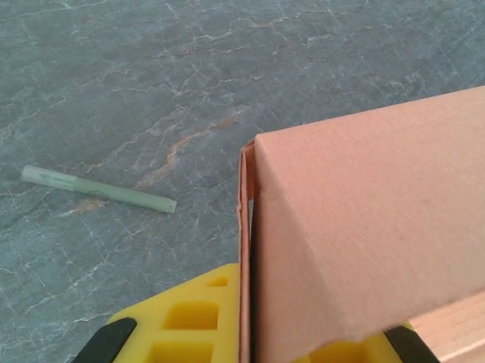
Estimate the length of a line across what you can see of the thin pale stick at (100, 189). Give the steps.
Actual size: about 12.2 cm
Edge pixels: (21, 171), (175, 206)
Size in pixels = sqrt((175 - 21)^2 + (206 - 171)^2) = 158 px
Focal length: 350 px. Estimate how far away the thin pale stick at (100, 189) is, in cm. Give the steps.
Depth = focal length * actual size / size in pixels = 350 * 12.2 / 158 = 27.0 cm
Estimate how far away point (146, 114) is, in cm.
31.9
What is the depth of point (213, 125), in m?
0.332
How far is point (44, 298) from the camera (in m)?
0.244
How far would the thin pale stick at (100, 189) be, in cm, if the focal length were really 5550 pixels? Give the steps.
Depth = focal length * actual size / size in pixels = 5550 * 12.2 / 158 = 428.5 cm
